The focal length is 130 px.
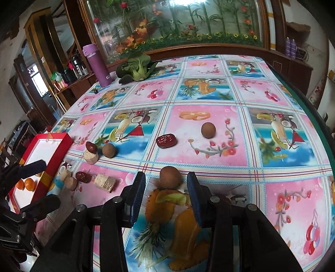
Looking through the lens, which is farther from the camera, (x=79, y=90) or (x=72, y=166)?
(x=79, y=90)

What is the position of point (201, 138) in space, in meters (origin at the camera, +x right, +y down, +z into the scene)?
(0.052, -0.005, 0.182)

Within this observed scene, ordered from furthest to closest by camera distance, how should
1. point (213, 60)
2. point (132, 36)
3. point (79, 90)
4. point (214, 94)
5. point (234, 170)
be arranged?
point (79, 90)
point (132, 36)
point (213, 60)
point (214, 94)
point (234, 170)

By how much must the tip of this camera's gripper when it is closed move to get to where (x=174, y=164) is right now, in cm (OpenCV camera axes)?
(1.0, -0.7, 3.5)

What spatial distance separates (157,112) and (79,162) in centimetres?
18.5

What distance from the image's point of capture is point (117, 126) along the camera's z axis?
0.823 ft

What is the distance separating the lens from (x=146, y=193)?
0.144m

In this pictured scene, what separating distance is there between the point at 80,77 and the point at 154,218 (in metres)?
1.955

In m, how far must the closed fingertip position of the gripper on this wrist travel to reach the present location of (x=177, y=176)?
0.011

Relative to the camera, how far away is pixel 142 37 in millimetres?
966

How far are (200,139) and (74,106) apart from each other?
20.17 inches

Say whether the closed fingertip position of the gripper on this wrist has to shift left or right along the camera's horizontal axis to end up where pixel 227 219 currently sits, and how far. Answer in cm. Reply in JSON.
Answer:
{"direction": "right", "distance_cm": 3.3}

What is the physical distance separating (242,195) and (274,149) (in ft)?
0.293

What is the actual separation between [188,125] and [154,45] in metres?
1.266

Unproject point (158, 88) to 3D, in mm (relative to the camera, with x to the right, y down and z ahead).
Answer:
(-20, -144, 326)

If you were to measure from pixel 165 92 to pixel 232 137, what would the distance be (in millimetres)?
197

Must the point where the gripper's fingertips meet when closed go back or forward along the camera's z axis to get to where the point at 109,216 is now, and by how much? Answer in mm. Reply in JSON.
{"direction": "back", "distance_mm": 70}

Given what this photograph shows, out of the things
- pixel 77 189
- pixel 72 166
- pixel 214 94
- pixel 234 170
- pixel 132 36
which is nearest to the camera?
pixel 234 170

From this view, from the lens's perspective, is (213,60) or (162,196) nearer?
(162,196)

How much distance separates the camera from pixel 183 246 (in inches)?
3.74

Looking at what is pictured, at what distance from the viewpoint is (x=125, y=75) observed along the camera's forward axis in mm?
390

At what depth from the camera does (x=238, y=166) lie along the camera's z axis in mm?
140

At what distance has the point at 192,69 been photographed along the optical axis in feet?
1.248

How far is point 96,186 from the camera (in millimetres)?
164

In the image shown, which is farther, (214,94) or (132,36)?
(132,36)

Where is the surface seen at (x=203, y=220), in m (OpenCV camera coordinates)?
(0.023, 0.047, 0.064)

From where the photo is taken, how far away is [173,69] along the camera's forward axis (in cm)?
41.3
